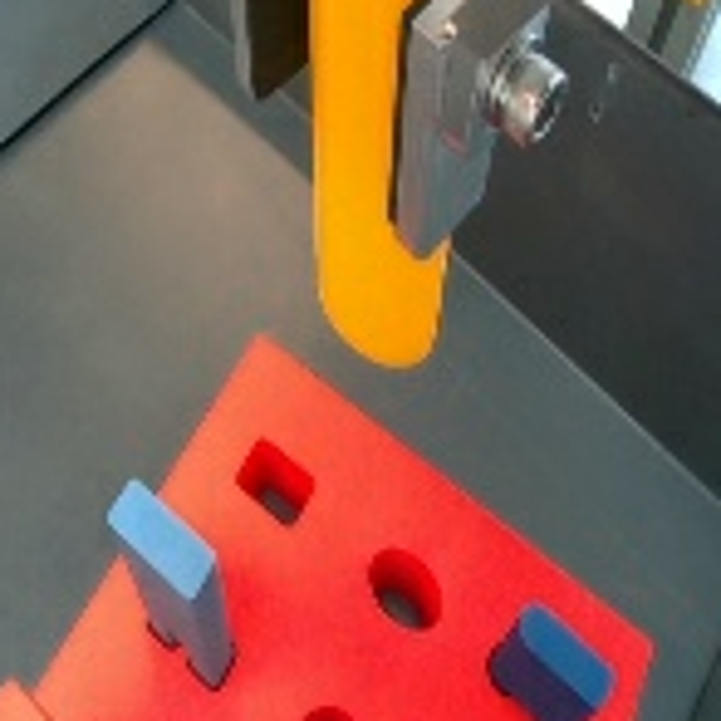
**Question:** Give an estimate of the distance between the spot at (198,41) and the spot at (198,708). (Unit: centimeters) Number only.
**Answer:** 37.5

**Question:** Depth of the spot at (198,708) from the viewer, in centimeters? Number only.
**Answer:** 34.9

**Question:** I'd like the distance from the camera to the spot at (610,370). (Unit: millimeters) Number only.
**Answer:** 471

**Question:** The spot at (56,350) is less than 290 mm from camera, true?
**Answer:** No

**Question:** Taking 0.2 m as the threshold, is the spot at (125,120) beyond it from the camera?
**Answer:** Yes

